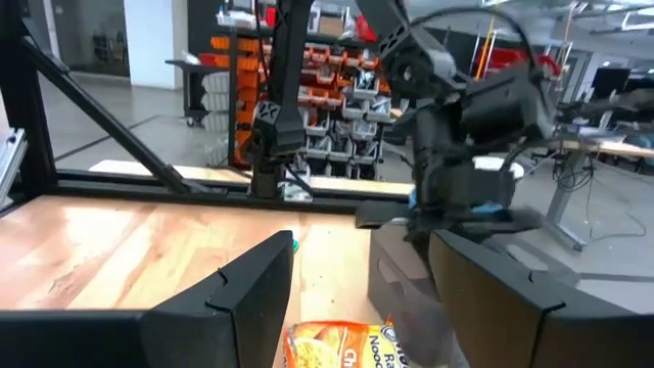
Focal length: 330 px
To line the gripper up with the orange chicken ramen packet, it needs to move 9 millimeters left.
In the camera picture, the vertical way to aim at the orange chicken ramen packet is down.
